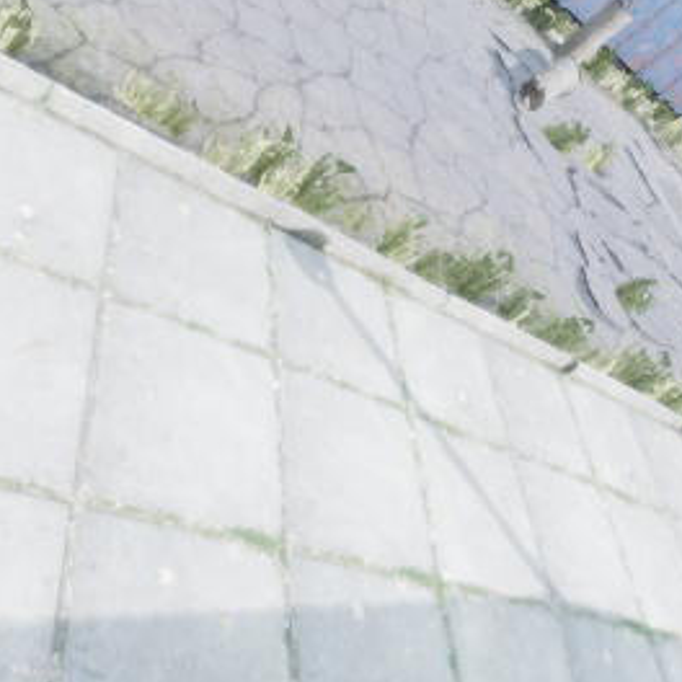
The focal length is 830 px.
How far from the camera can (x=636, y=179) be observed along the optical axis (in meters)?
12.6

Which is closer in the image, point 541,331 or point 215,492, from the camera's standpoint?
point 215,492

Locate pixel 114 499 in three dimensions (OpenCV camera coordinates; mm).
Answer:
(-853, 573, 3506)

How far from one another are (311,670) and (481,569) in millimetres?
1417

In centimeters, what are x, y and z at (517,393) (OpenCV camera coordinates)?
(132, 36, 619)

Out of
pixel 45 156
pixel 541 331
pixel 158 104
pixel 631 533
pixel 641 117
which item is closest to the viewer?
pixel 45 156

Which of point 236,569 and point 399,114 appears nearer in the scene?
point 236,569

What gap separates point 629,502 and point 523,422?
1.21 meters

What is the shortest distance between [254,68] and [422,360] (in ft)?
8.27

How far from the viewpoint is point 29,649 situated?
3.04 m

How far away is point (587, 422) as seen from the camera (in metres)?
6.74

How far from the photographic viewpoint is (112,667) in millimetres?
3195

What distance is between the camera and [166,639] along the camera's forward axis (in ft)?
11.1

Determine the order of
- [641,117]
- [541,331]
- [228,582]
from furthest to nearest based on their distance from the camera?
[641,117] > [541,331] > [228,582]

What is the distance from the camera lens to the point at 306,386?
4.61 m

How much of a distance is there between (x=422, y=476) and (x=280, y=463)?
3.42 feet

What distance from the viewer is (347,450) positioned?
458 cm

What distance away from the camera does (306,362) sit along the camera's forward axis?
4.71 m

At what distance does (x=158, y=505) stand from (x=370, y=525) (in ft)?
3.97

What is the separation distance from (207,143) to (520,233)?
13.1 feet

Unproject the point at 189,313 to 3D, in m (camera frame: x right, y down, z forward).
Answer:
(-0.74, -0.17, 4.29)

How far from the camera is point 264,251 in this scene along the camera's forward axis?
16.3ft

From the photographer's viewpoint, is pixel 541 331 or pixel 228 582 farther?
pixel 541 331
